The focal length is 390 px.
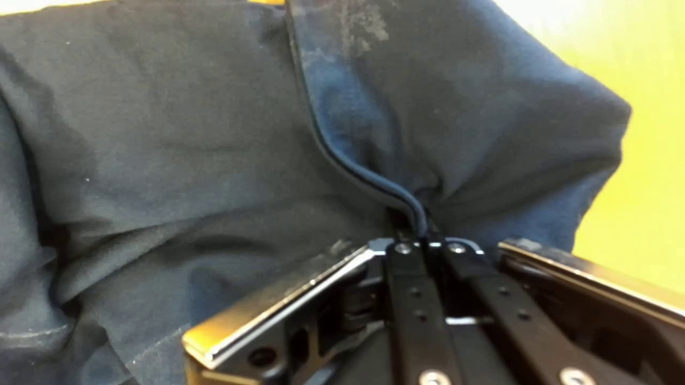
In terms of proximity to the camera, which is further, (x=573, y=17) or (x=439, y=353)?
(x=573, y=17)

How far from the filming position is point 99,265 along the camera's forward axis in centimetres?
16.4

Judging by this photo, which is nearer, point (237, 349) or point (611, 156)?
point (237, 349)

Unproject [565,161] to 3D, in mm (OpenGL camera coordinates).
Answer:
(84, 12, -147)

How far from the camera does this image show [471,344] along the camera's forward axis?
0.09 m

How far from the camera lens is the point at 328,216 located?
171 mm

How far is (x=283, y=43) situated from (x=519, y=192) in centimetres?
11.1

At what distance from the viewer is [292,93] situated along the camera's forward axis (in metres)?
0.16

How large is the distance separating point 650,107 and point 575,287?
10.1 centimetres

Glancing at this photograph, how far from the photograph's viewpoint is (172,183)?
16.2cm

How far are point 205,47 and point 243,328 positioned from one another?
4.55 inches

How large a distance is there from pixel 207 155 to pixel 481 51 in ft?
0.37

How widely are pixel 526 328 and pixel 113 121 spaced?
161mm

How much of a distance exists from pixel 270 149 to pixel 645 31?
15.4cm

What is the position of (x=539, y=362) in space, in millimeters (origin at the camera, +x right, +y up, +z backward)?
(37, -31, -73)

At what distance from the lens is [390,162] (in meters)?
0.16

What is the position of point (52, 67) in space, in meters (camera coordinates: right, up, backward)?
(-0.114, 0.050, -0.154)

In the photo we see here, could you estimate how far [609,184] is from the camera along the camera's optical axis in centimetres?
16.9

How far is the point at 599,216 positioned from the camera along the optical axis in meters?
0.17

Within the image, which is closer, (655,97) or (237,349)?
(237,349)

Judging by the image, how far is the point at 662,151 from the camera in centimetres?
16.4
